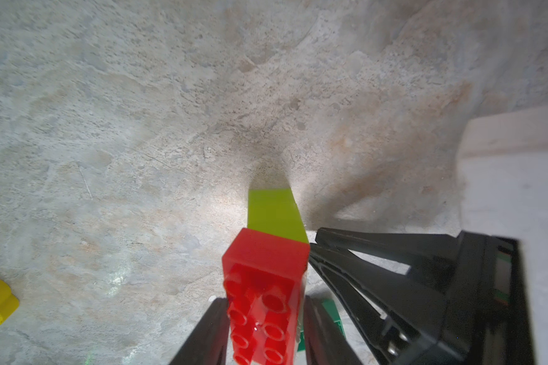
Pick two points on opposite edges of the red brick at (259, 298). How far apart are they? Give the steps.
Physical size ≈ 2.9 cm
Edge pixels: (227, 294), (300, 304)
Size in pixels = √((300 - 227)² + (304 - 294)²) = 74 px
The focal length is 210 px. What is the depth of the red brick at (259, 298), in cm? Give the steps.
Depth = focal length × physical size / size in pixels = 210 × 2.9 / 74 = 8.2 cm
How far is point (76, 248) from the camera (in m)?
0.164
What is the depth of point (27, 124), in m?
0.124
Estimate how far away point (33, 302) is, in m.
0.187
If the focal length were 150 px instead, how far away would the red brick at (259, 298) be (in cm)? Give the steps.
Depth = focal length × physical size / size in pixels = 150 × 2.9 / 74 = 5.9 cm
